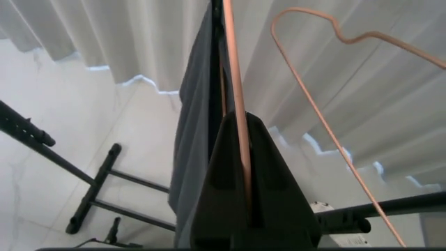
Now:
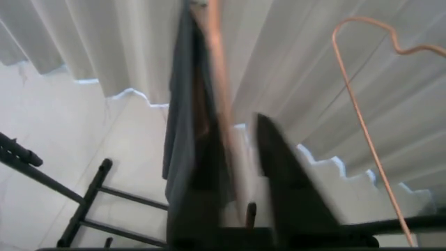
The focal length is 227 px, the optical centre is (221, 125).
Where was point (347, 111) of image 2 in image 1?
[355, 101]
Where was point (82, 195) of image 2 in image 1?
[93, 177]
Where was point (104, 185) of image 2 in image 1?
[113, 168]
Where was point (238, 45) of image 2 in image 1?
[245, 32]
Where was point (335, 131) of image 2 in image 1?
[343, 121]
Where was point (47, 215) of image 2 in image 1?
[61, 195]
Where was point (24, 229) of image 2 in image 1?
[40, 206]
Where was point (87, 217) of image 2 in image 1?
[97, 198]
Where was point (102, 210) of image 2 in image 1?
[112, 191]
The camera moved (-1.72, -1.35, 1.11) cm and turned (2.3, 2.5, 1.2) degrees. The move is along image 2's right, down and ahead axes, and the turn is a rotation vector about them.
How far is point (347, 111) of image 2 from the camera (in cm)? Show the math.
Match in image 1: (355, 101)
Lens distortion: small
Without the rotation = (355, 101) rotated by (-2.3, -2.5, -1.2) degrees = (341, 108)
Parallax in x = 341 - 347 = -6 px, too small to triangulate
Depth ~ 90.5 cm
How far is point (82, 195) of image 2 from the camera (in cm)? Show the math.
Match in image 1: (93, 177)
Lens distortion: small
Without the rotation = (93, 177) rotated by (-2.3, -2.5, -1.2) degrees = (79, 191)
Parallax in y = 191 - 195 = -4 px, too small to triangulate
Depth ~ 95.4 cm
